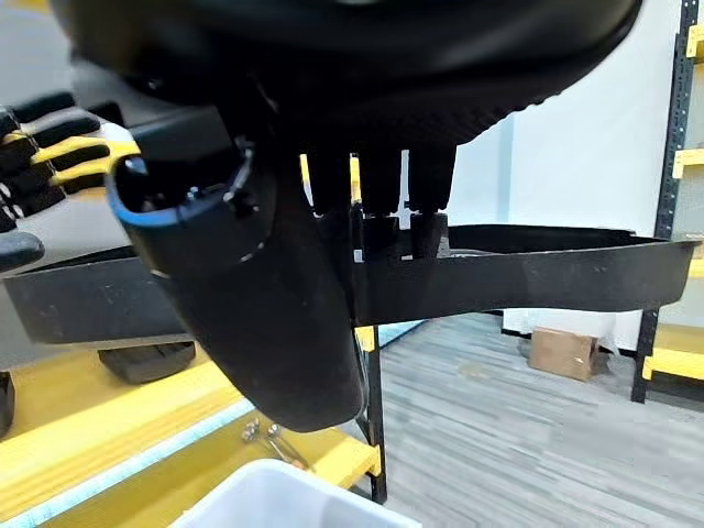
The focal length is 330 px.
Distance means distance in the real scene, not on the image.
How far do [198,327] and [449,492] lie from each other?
3.964 ft

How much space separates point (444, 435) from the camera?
127.1 cm

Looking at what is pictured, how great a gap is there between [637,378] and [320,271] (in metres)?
1.846

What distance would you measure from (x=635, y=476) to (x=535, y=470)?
0.927ft

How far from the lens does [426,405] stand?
4.775 ft

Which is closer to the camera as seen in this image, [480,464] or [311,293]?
[311,293]

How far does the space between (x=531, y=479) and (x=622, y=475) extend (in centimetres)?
26.9

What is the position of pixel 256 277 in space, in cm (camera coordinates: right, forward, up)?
(-1.6, 5.7, 0.0)

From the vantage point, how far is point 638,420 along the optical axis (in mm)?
1241

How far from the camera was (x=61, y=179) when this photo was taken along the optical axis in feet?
0.922

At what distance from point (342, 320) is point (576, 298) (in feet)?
0.267

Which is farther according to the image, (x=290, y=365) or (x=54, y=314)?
(x=54, y=314)

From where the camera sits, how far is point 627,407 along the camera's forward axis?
1.324 m

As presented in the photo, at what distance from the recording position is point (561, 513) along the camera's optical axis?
90.9 cm

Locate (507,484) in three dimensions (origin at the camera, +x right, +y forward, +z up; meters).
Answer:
(0.483, 1.027, -0.650)

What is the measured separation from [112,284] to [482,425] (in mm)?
1460

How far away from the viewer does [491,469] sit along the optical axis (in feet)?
3.582

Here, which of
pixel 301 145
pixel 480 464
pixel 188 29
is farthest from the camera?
pixel 480 464

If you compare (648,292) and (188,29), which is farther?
(648,292)

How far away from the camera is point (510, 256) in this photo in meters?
0.098

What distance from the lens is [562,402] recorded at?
4.596 ft

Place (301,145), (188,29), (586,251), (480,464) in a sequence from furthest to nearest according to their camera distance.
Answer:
1. (480,464)
2. (586,251)
3. (301,145)
4. (188,29)

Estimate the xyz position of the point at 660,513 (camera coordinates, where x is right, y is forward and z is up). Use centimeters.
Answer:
(82.9, 86.6, -64.0)
